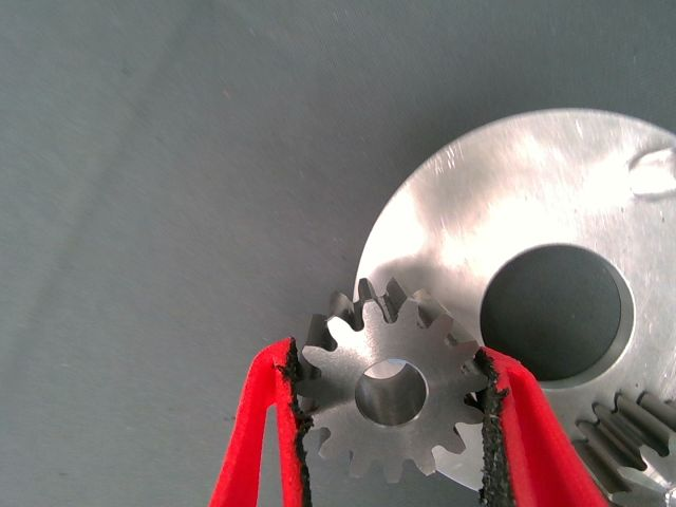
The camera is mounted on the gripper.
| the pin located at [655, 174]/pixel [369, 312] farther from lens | pin located at [655, 174] |
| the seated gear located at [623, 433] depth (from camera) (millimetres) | 124 |
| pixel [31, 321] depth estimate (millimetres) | 162 |
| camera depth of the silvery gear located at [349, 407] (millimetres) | 85 |
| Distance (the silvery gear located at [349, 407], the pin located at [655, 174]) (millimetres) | 109 |
